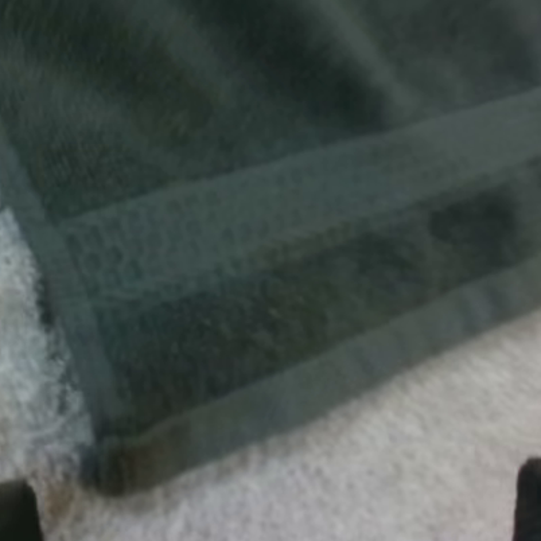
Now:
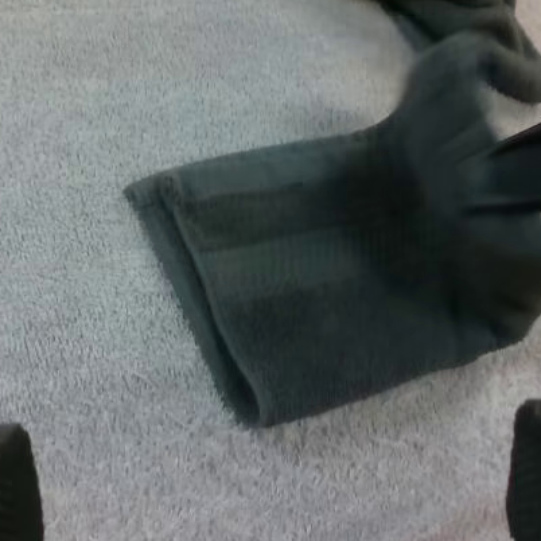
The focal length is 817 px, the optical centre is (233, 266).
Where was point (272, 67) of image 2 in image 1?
out of view
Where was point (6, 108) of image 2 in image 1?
out of view
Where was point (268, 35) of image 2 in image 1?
out of view
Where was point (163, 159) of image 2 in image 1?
out of view
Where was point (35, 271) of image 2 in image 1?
out of view
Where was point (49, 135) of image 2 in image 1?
out of view
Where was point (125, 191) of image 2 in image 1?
out of view
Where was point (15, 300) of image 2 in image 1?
out of view
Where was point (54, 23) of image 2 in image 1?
out of view
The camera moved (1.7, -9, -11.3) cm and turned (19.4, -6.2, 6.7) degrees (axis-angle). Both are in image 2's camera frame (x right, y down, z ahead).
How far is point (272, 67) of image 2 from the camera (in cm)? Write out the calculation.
Same point in image 1: out of view, so can't triangulate
Estimated depth ≈ 46.1 cm
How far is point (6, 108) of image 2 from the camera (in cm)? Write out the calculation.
Same point in image 1: out of view, so can't triangulate
Estimated depth ≈ 37.3 cm
